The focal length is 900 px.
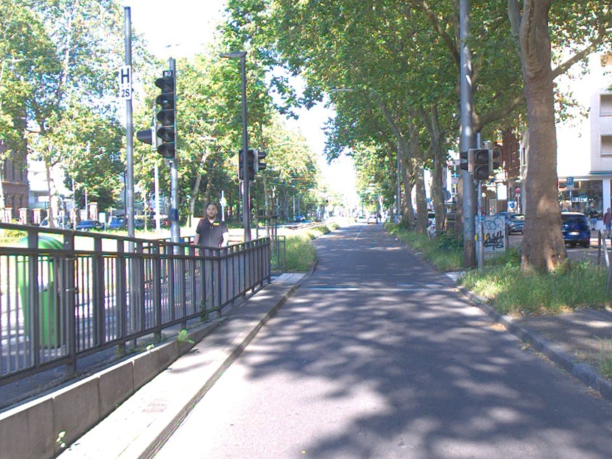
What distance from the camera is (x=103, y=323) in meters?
7.12

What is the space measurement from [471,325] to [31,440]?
921 cm

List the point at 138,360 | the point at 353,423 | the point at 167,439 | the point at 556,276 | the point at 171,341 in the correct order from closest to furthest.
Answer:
the point at 167,439 → the point at 353,423 → the point at 138,360 → the point at 171,341 → the point at 556,276

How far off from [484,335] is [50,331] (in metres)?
7.40

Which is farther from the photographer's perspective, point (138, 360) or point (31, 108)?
point (31, 108)

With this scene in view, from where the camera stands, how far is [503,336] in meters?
12.2

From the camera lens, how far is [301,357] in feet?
34.0

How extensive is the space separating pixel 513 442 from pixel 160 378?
11.5ft

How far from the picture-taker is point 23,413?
5.11 m

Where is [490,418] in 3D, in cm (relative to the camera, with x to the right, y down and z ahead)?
(146, 143, 709)

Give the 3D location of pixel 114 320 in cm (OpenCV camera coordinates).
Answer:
(-153, 70, 750)

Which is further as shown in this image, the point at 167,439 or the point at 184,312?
the point at 184,312

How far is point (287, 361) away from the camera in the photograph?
1004 centimetres

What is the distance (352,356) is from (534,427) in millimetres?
3828

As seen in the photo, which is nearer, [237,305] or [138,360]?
[138,360]

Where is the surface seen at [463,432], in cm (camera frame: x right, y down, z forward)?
(114, 142, 654)

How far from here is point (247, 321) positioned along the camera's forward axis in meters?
13.1

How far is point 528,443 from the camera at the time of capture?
6272mm

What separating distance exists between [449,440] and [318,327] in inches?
277

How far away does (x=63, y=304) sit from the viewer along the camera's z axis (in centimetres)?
628

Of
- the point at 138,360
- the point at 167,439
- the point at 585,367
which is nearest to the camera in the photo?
the point at 167,439

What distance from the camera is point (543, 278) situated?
1503 cm

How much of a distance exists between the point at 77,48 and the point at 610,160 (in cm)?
4256
